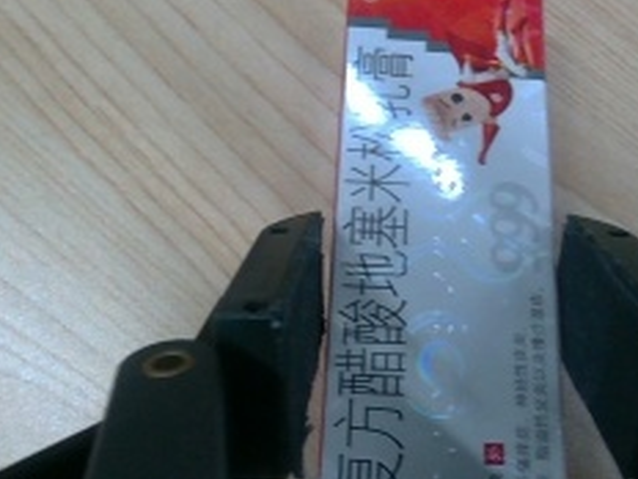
Measured in 3D, the distance from point (400, 439) to point (504, 386) is 1.7 cm.
Measured in 3D, the distance from point (78, 254) to point (383, 417) is 8.0 cm.
Measured in 3D, the distance from point (350, 395) to point (551, 78) is 9.6 cm.
